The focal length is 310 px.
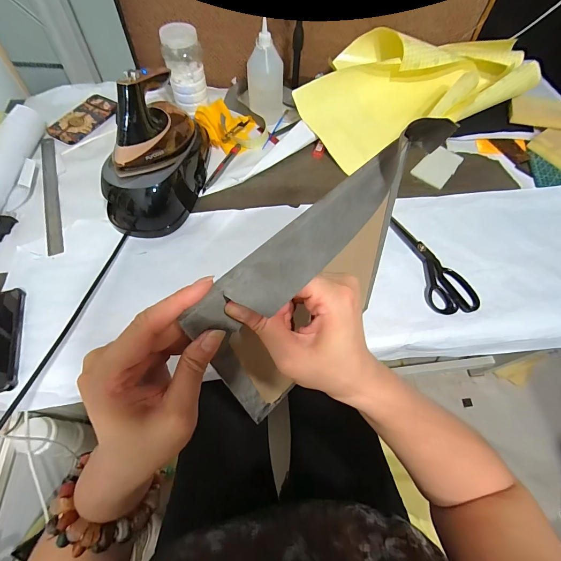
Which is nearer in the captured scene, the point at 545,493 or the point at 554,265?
the point at 554,265

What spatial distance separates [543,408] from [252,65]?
1.41 meters

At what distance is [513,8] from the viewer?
839 millimetres

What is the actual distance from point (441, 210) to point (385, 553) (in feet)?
1.91

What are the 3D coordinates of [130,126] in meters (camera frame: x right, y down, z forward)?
(-0.238, -0.244, 0.497)

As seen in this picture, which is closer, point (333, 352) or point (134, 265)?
point (333, 352)

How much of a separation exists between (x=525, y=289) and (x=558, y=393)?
0.90m

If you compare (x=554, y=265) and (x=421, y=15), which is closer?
(x=554, y=265)

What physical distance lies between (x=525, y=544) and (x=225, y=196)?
24.70 inches

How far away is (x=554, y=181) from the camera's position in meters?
0.67

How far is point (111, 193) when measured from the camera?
54.6 cm

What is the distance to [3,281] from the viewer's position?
0.53m

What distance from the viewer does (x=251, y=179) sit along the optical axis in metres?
0.66

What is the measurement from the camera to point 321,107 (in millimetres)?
704

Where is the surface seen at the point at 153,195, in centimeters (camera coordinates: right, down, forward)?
(-22.3, -15.0, 54.8)

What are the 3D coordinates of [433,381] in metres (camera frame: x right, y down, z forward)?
(0.560, 0.370, 1.145)

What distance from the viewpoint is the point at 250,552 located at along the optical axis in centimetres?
25.4

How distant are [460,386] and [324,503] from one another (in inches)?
40.79

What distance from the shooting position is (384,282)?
532 mm

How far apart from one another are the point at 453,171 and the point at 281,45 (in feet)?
1.68

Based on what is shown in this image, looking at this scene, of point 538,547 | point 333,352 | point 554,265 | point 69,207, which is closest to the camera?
point 333,352

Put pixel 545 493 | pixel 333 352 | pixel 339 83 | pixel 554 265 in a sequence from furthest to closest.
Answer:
pixel 545 493
pixel 339 83
pixel 554 265
pixel 333 352

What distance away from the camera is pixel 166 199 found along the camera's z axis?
0.56m
